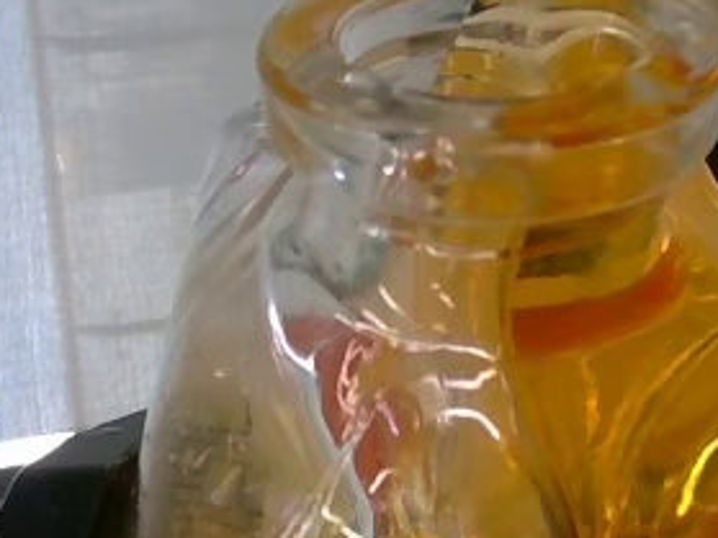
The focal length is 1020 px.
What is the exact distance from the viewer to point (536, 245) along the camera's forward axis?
76 millimetres

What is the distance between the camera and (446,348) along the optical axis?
7.2 centimetres

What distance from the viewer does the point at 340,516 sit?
0.07 meters

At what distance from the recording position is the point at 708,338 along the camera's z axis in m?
0.08

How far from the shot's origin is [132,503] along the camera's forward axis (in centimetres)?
7.6

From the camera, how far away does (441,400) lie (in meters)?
0.07

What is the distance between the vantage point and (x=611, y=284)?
3.02 inches

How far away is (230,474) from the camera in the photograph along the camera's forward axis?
0.243 feet

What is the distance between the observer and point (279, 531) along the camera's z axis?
70mm
